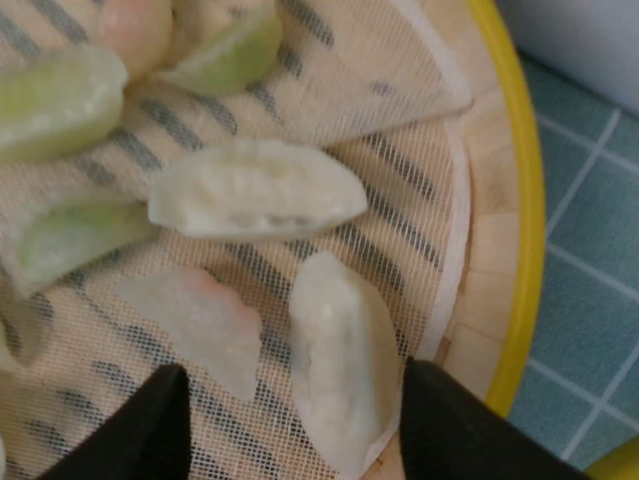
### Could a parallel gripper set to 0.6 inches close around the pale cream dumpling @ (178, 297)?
Nope.

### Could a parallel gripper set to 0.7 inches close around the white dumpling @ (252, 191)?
Nope.

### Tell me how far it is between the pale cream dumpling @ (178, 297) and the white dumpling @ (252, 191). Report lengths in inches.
1.6 inches.

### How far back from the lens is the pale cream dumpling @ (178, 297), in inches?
7.2 inches.

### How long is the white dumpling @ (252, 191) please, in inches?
2.5 inches.

